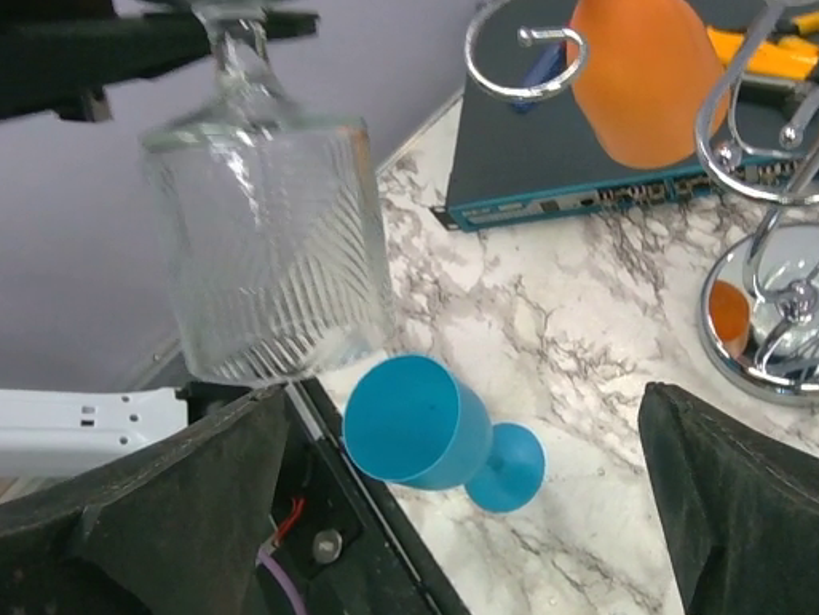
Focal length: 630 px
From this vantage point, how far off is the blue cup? Maybe 45.0 cm.
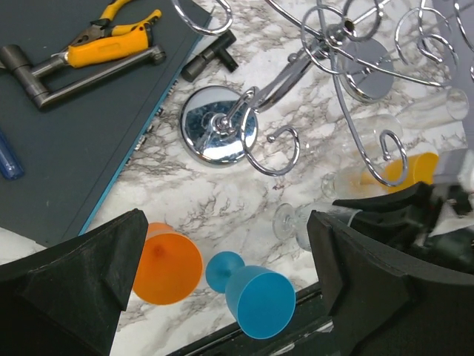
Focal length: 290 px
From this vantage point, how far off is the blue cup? Maybe 42.0 cm.
